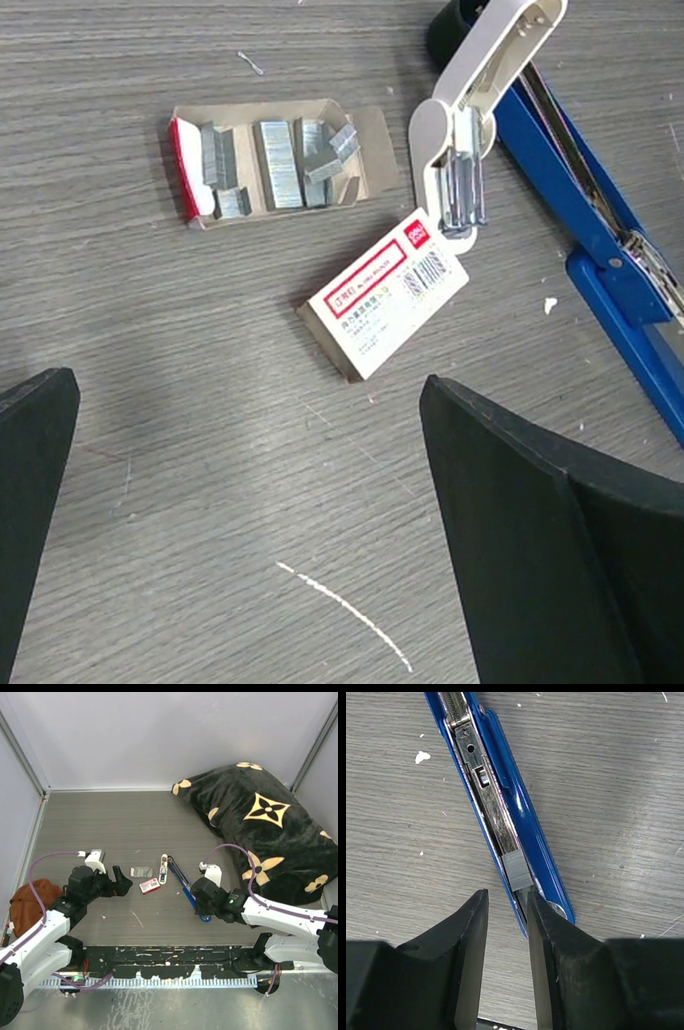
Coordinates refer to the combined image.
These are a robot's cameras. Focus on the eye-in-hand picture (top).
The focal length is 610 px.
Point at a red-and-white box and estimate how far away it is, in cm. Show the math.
Position in the image: (387, 289)
Endpoints: (358, 260), (416, 330)
Size in the image = sqrt((416 - 358)^2 + (330 - 260)^2) = 91 px
Real size: about 3.7 cm
Depth = focal length * real size / size in the image = 610 * 3.7 / 91 = 24.8 cm
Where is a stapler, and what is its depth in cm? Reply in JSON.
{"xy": [603, 260], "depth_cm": 29.2}
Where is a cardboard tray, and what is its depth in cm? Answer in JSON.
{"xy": [367, 139], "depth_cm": 24.7}
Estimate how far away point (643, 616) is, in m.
0.07
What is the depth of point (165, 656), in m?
0.21
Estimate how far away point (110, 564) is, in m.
0.20
